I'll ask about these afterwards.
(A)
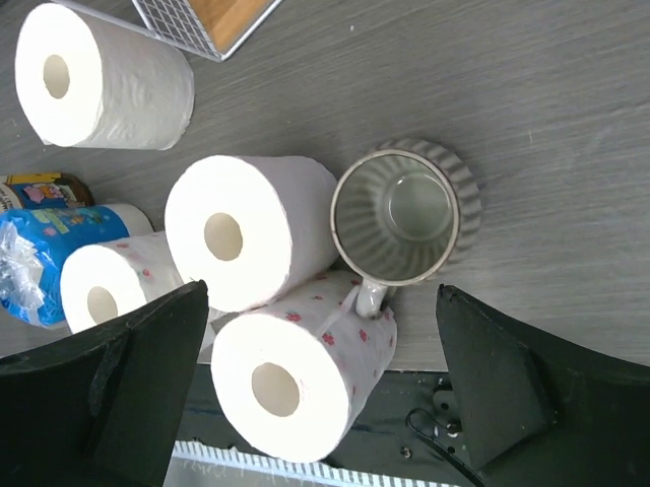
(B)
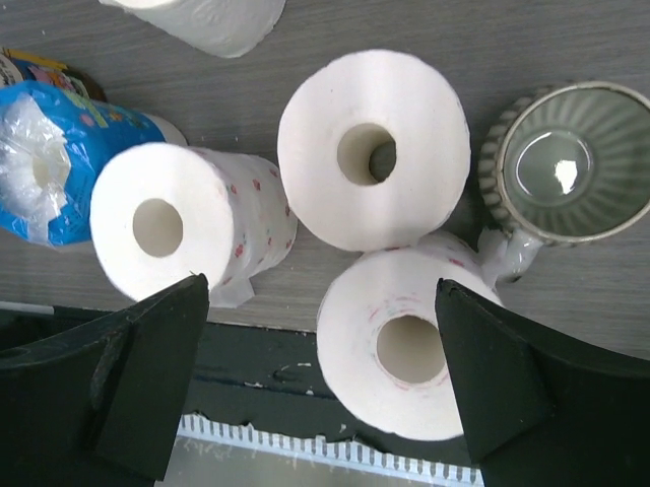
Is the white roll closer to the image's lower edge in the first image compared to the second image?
yes
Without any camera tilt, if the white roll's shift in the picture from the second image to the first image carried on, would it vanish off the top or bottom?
bottom
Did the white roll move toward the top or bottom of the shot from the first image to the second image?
top
